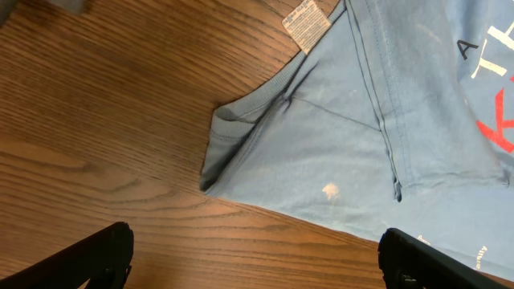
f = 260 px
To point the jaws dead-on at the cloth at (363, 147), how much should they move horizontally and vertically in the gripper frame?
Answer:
90 millimeters to the right, 27 millimeters down.
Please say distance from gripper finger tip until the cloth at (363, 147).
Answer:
159 millimeters.
